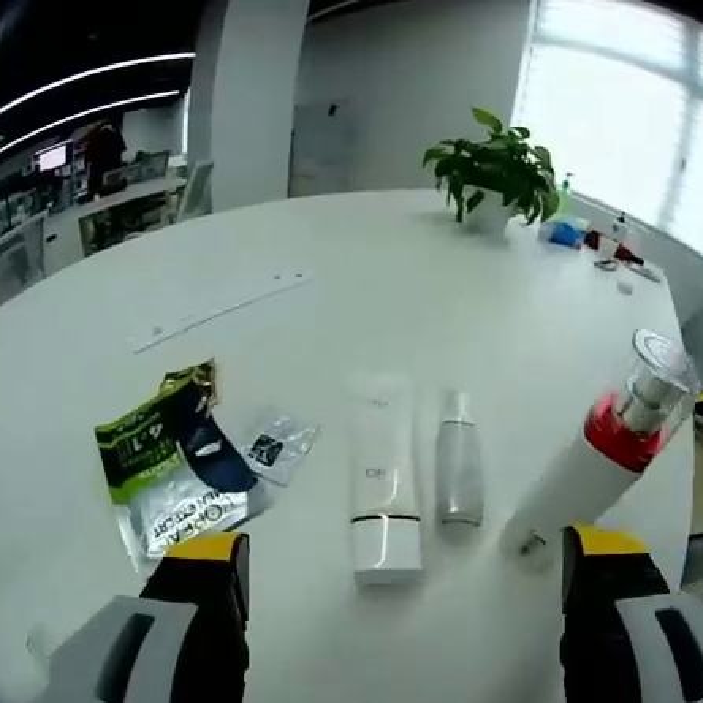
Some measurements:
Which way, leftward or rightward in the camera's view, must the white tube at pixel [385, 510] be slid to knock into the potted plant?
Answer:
Rightward.
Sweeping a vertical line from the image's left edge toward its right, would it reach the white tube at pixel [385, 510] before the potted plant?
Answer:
Yes.
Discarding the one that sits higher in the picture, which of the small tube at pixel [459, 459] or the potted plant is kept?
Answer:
The small tube.
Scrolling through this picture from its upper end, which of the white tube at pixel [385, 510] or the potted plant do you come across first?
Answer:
The potted plant.
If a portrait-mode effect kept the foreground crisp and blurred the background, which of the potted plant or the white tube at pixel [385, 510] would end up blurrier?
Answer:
The potted plant.
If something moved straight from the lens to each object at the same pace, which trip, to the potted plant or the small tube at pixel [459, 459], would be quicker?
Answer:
The small tube.
